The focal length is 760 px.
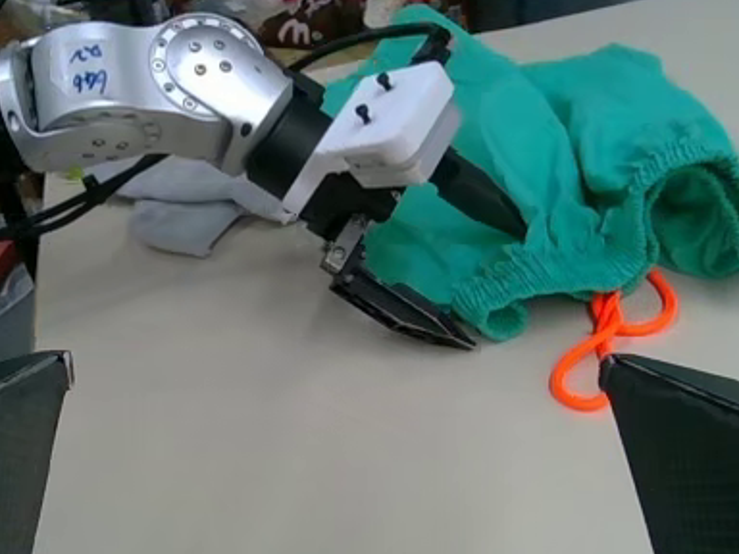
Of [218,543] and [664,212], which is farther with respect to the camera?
[664,212]

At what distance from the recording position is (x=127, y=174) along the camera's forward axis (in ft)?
1.340

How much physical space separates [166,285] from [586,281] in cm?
22.7

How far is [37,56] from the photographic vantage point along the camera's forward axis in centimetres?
32.2

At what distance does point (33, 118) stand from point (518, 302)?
24.1 centimetres

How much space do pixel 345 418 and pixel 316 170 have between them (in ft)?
0.354

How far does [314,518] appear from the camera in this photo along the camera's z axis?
0.926 ft

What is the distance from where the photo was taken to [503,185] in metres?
0.378

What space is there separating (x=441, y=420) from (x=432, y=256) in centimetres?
9.8

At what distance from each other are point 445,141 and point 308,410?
0.425 feet

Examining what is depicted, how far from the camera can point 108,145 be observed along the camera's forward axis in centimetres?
33.4

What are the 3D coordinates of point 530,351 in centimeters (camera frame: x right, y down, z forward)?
(7.2, 3.3, 34.9)

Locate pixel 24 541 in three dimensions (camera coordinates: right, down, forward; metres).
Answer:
(-0.039, 0.030, 0.081)

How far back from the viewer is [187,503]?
295 millimetres

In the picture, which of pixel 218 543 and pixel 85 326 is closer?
pixel 218 543

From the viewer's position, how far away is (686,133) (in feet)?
1.225

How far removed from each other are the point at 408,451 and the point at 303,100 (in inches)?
6.31

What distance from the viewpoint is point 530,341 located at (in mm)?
355

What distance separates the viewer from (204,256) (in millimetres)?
444

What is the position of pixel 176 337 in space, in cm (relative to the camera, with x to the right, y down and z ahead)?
(-10.1, 3.1, 38.7)
